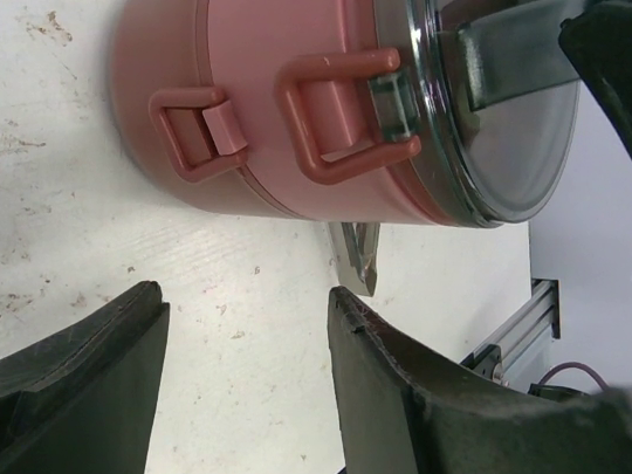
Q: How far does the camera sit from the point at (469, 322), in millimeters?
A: Around 589 millimeters.
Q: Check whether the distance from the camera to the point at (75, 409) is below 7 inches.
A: Yes
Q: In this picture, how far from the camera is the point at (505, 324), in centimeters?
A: 66.6 centimeters from the camera.
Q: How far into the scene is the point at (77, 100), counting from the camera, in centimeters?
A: 24.2 centimeters or so.
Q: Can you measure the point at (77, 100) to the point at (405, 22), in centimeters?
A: Somewhere around 17.7 centimeters.
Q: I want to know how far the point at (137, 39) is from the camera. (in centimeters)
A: The point at (137, 39) sits about 22.0 centimeters away.
